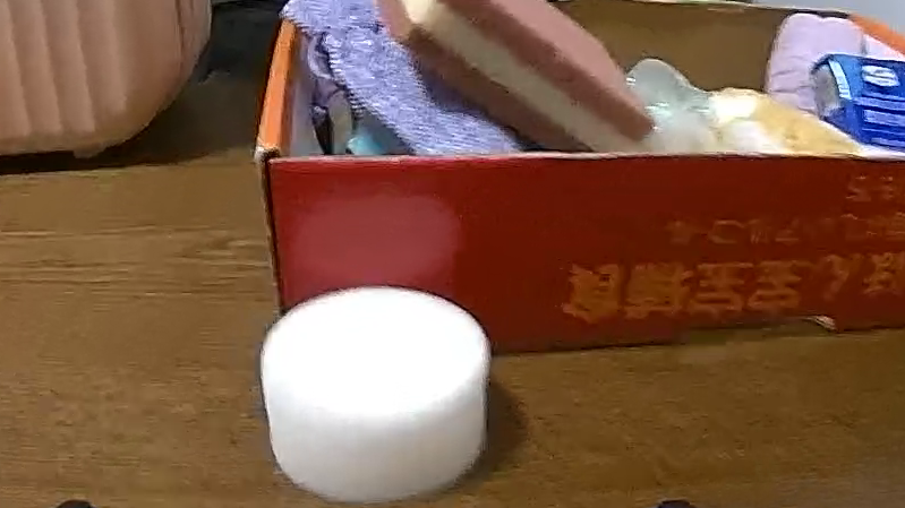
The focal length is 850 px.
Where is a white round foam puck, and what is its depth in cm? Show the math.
Position in the image: (375, 395)
Opposite edges: (262, 396), (488, 396)
Apparent span = 488 - 262 = 226 px
Physical span ≈ 5.9 cm
Distance from the camera = focal length · physical span / apparent span = 850 · 5.9 / 226 = 22.2 cm
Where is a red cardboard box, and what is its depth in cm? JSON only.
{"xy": [666, 248], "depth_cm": 25.1}
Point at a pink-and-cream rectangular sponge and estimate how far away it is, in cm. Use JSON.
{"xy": [513, 36], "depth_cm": 26.5}
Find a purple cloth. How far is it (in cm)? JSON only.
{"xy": [393, 76], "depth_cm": 29.1}
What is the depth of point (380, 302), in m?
0.240
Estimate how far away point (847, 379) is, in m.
0.255
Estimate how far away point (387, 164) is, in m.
0.233
